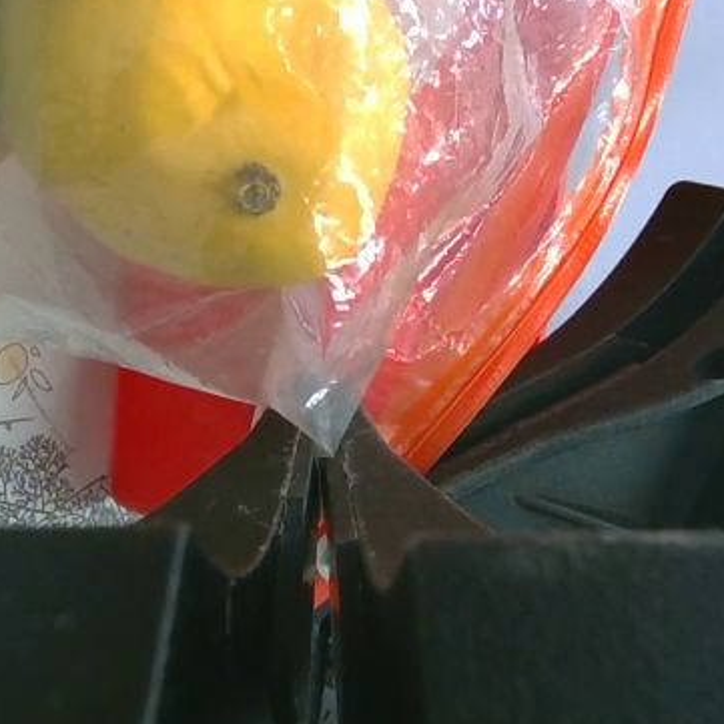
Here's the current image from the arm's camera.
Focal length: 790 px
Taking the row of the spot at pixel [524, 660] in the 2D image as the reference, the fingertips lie above it.
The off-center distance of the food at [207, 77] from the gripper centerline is 1.2 cm left.
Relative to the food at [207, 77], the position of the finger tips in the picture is lower.
